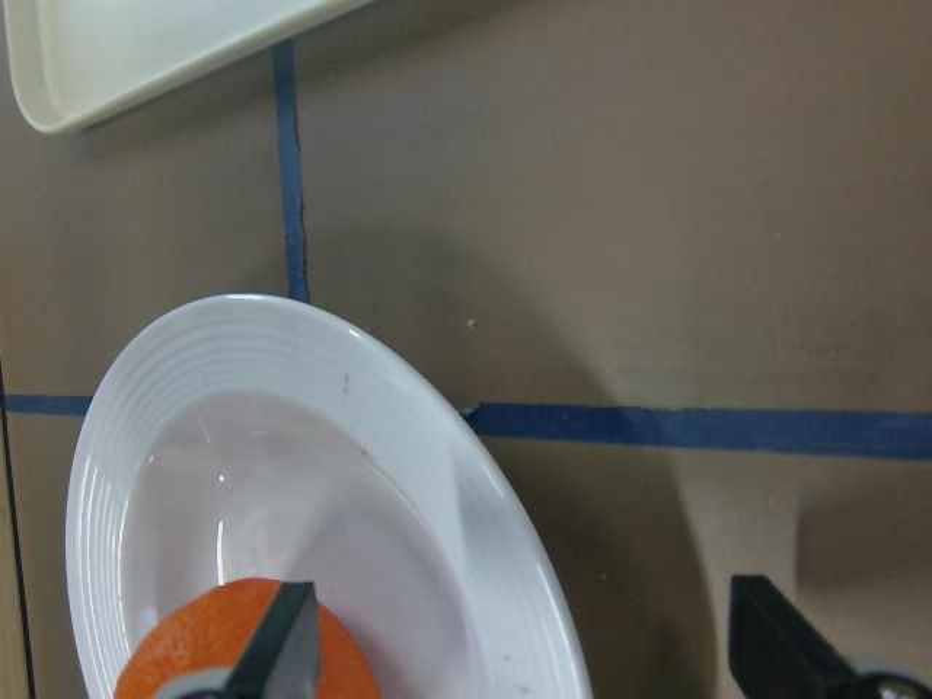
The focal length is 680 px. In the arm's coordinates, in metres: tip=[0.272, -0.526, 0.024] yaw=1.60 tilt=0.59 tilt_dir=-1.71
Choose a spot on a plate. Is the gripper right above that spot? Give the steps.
Plate: at (259, 440)
Where the gripper would land: (518, 593)
Offset right in the image ≈ -0.100 m
Offset up in the image ≈ 0.029 m
Image right, in the arm's axes = (cos(yaw), sin(yaw)) = (cos(1.60), sin(1.60)) = (-0.029, 1.000)
Image up, in the arm's axes = (-sin(yaw), cos(yaw)) = (-1.000, -0.029)
Move = offset right · image right + offset up · image up = -0.100 · (-0.029, 1.000) + 0.029 · (-1.000, -0.029) = (-0.026, -0.101) m
Target = tip + move = (0.272, -0.526) + (-0.026, -0.101) = (0.246, -0.627) m
Distance to move = √((-0.026)² + (-0.101)²) = 0.104 m
Lined up (within 0.02 m)? 0.104 ≥ 0.02, so no
